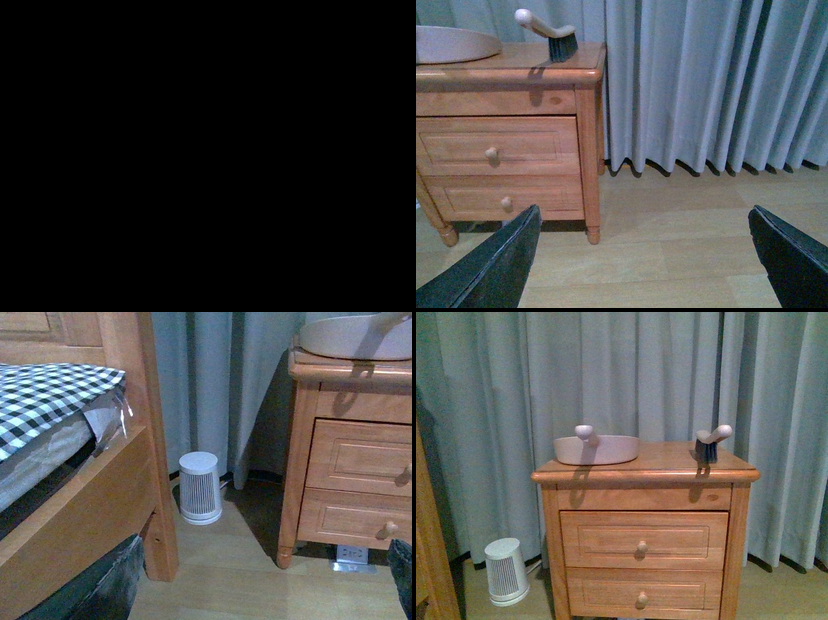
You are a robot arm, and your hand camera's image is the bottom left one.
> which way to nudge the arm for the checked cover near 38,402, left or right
Left.
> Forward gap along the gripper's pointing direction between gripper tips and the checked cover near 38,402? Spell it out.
Twenty-four centimetres.
